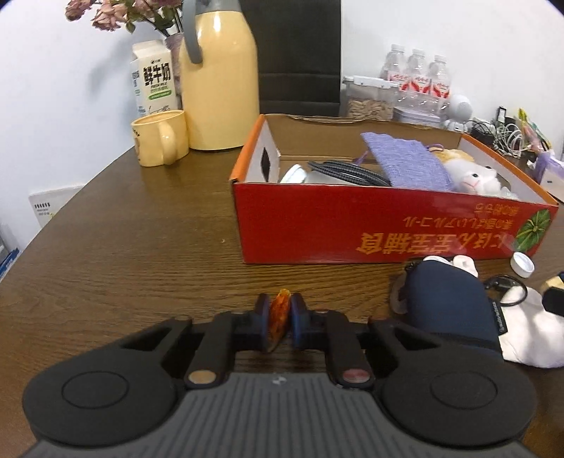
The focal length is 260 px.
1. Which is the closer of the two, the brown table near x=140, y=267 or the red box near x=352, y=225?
red box
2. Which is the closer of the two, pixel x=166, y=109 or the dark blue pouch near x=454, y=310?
dark blue pouch near x=454, y=310
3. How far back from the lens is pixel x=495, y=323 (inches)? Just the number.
4.6
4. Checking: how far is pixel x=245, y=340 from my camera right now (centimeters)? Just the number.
9.7
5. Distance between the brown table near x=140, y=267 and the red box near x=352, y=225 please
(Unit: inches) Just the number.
6.9
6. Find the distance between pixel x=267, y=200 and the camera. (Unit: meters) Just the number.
0.166
